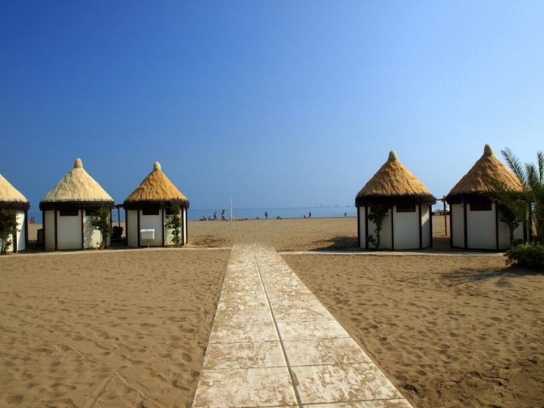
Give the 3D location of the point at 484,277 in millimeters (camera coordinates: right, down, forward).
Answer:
(5082, 1749, 8812)

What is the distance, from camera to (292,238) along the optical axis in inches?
813

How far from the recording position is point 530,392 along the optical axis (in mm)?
3572

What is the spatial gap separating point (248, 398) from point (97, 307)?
4305mm

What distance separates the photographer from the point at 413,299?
22.6 feet

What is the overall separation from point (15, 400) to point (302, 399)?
2.71m

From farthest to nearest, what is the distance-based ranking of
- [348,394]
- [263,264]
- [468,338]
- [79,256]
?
[79,256]
[263,264]
[468,338]
[348,394]

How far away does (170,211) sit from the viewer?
16484 millimetres

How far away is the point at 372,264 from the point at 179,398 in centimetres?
860

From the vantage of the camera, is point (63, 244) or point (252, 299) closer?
point (252, 299)

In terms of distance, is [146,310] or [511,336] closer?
[511,336]

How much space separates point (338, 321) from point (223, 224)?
3087cm

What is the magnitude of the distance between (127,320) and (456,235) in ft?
43.6

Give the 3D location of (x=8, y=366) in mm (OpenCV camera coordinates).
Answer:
(-3019, 1861, 4219)

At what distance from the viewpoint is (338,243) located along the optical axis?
56.6 ft

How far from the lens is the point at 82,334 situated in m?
5.21

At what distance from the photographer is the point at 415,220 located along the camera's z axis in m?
14.9

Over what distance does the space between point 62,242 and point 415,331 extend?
15023 mm

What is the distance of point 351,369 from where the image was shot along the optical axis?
156 inches

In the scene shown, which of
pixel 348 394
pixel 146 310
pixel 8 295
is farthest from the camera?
pixel 8 295

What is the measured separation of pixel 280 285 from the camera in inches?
316

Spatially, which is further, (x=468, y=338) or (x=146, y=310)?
(x=146, y=310)

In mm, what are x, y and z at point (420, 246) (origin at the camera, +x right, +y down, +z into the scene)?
(5949, 1695, 14781)
